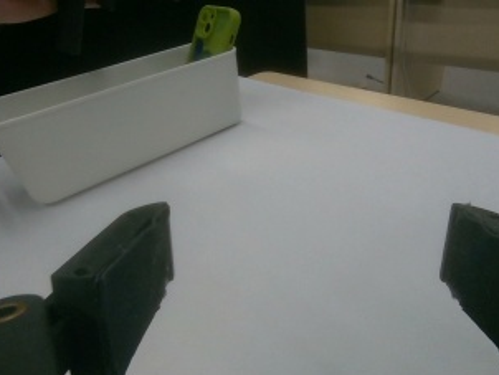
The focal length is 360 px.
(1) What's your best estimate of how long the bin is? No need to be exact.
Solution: 256 millimeters
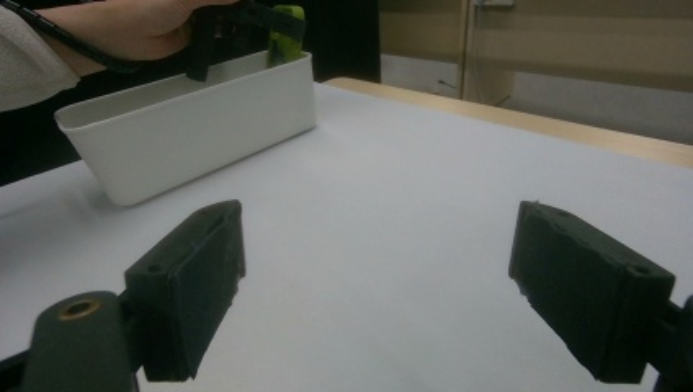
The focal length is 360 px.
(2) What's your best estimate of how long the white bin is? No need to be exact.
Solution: 257 millimeters
